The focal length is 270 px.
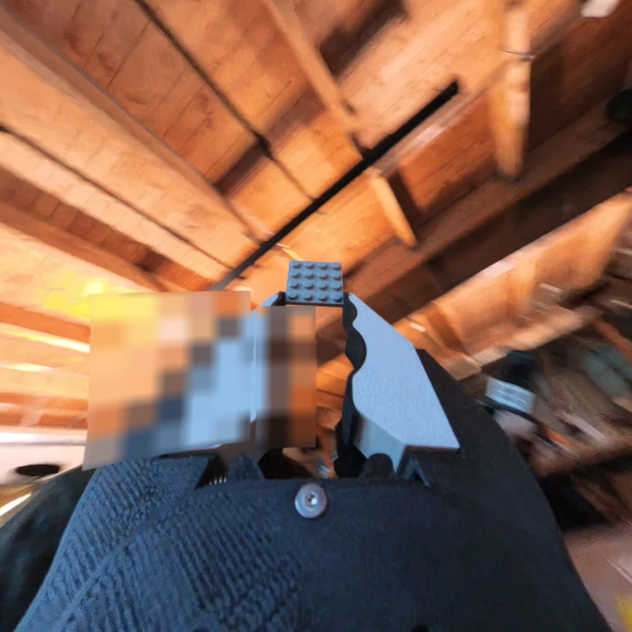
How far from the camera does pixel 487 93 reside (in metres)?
2.344

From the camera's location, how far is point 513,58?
201.8 centimetres

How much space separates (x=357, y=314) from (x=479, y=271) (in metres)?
3.996

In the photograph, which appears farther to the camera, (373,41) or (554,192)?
(554,192)

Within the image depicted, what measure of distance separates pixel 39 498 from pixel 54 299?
11.652 ft

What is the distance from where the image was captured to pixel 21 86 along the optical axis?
1.580m

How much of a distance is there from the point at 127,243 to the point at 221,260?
36.10 inches

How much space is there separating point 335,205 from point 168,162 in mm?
1602

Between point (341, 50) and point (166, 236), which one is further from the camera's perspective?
point (166, 236)

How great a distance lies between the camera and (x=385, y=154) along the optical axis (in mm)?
2509

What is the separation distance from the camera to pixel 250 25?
1.721m

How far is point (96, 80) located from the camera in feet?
5.751

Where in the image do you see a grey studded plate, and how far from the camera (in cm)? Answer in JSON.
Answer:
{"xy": [315, 282], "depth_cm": 14.8}

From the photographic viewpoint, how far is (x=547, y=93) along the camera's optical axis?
2.523 metres

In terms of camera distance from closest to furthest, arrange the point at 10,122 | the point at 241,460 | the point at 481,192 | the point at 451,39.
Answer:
the point at 241,460
the point at 10,122
the point at 451,39
the point at 481,192

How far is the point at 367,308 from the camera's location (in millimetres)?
117

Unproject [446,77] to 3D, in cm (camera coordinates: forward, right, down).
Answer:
(222.4, 109.5, -200.3)

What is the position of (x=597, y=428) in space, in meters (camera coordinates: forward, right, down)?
(1.599, 1.698, 0.680)
